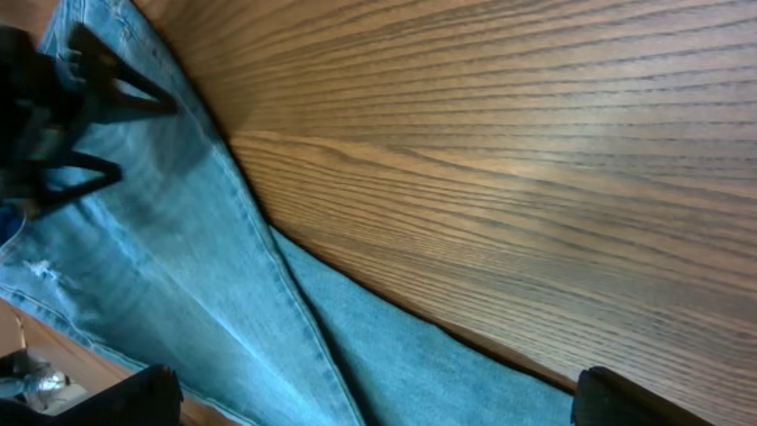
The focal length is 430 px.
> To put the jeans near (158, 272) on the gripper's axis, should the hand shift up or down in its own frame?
down
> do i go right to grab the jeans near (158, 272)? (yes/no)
no
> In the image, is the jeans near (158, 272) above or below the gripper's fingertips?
above
